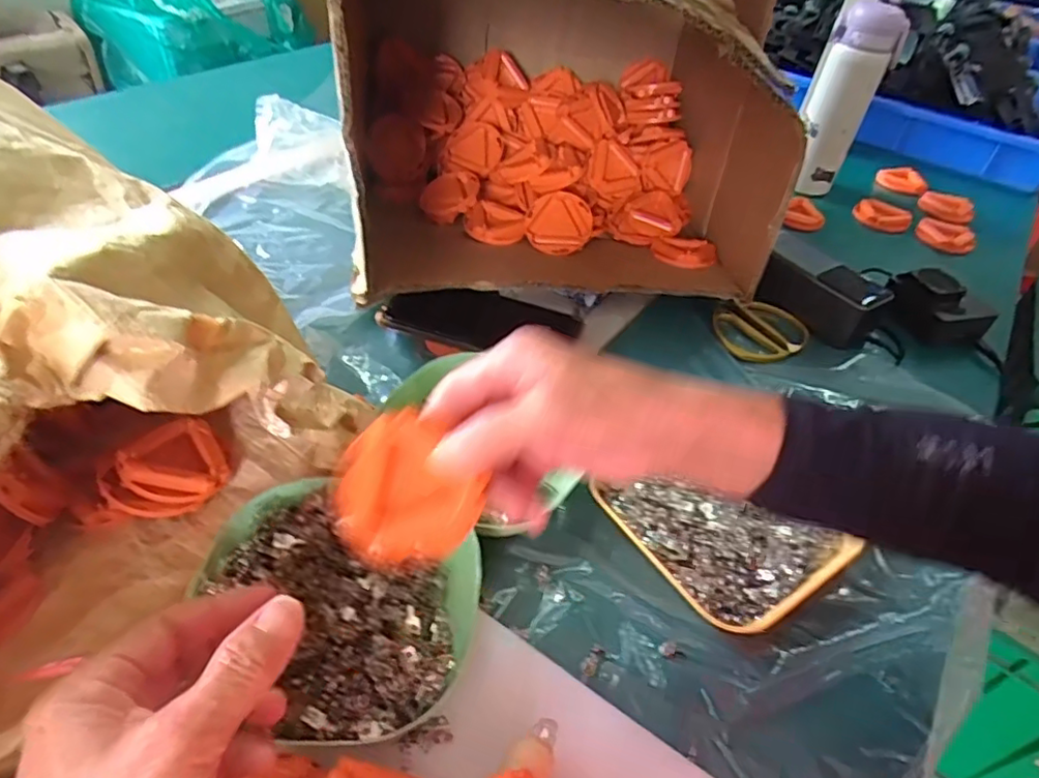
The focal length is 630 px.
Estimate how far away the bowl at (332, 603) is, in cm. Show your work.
Edges: (190, 594), (479, 594)
True span ~ 15.4 cm
Apparent span = 479 - 190 = 289 px
Distance from the camera = focal length * true span / apparent span = 630 * 15.4 / 289 = 33.6 cm
